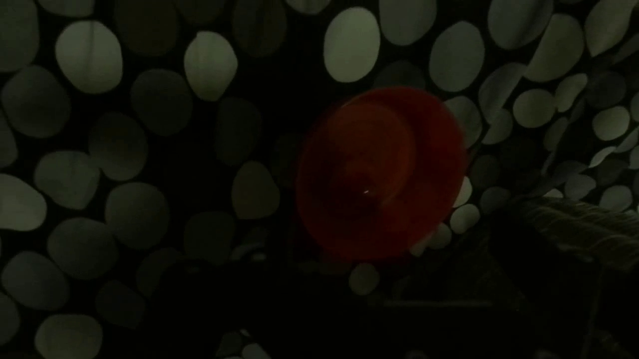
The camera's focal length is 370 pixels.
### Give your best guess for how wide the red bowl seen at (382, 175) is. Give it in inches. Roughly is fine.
5

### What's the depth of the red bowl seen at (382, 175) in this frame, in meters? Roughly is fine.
0.28

